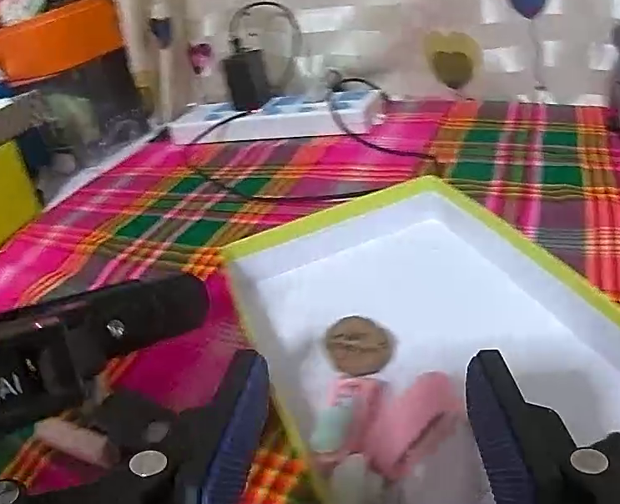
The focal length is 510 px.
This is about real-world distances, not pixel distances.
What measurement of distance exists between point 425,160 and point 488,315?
0.702ft

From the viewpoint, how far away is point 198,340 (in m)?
0.304

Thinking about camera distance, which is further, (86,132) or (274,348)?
(86,132)

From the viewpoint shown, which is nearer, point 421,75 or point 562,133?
point 562,133

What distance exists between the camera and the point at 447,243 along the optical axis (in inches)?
12.94

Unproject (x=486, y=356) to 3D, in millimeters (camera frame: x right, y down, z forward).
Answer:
(39, 24, 110)

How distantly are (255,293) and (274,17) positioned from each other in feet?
1.342

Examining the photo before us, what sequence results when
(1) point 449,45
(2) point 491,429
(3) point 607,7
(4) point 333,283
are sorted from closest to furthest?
(2) point 491,429 → (4) point 333,283 → (3) point 607,7 → (1) point 449,45

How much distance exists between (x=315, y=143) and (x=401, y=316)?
29.1cm

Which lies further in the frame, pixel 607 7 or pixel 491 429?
pixel 607 7

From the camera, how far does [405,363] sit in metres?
0.253

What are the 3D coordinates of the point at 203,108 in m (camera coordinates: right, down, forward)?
(-0.143, -0.187, 0.651)

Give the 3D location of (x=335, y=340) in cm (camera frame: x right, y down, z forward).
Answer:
(1.1, 4.2, 24.1)

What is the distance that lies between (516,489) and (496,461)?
1.4cm

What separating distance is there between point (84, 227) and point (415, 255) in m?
0.331

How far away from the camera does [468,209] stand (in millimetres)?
308

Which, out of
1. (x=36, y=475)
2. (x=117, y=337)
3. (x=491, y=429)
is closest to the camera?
(x=491, y=429)

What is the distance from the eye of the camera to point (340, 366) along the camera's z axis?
24.2 cm

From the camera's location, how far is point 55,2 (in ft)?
1.727

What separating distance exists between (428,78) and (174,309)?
1.614ft

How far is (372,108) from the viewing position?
21.16 inches

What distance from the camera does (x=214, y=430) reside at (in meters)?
0.090

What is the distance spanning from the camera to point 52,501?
0.074m
